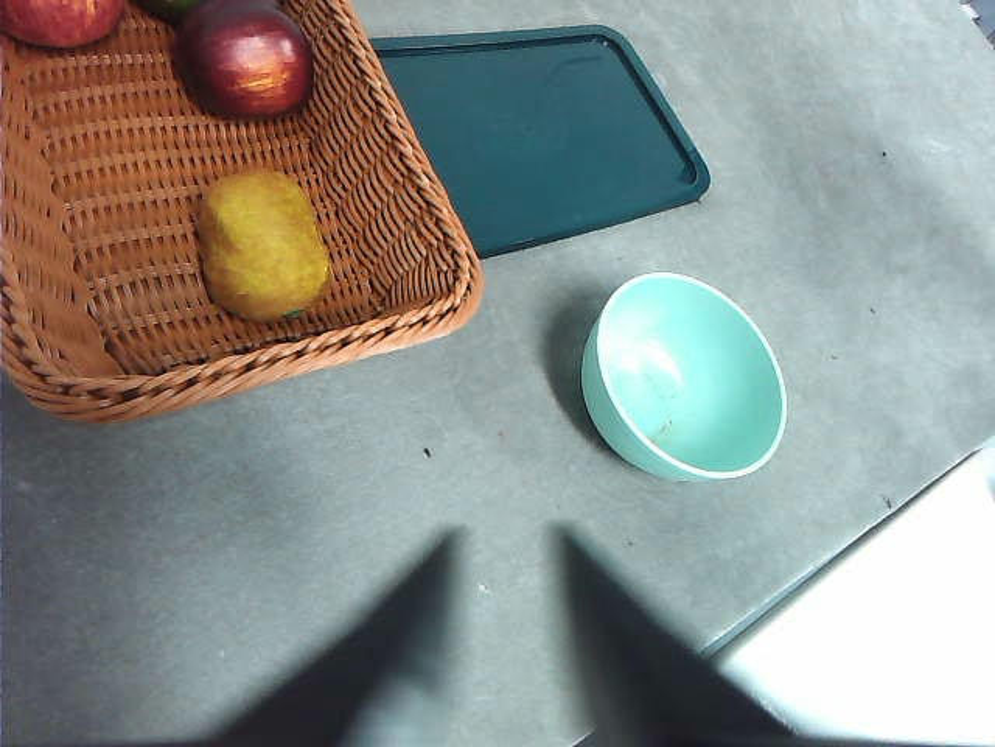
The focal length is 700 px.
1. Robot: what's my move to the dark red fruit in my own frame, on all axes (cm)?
left: 12.6, up: 9.4, forward: 26.6
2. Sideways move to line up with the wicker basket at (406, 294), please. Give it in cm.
left: 5.3
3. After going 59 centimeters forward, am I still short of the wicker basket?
No.
